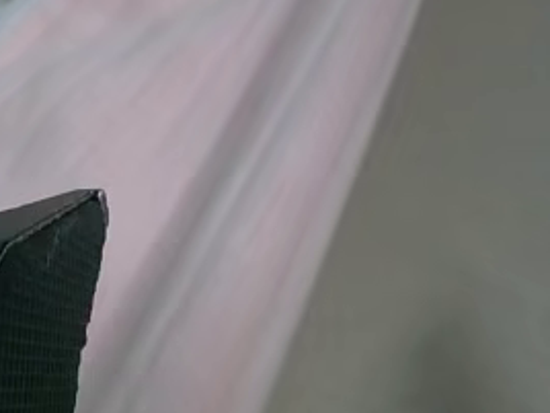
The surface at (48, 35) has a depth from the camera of 8.2 in.
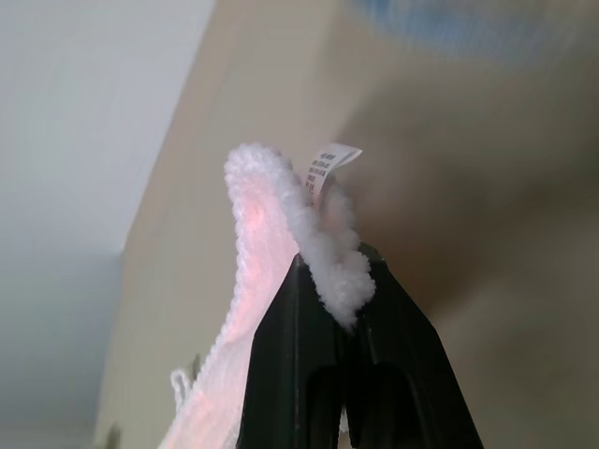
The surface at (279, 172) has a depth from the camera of 3.5 in.
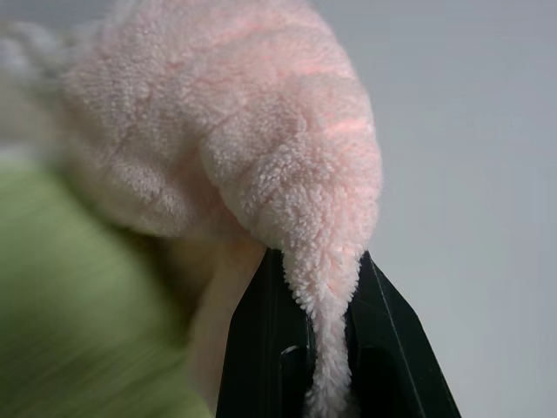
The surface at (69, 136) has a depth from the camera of 4.1 in.
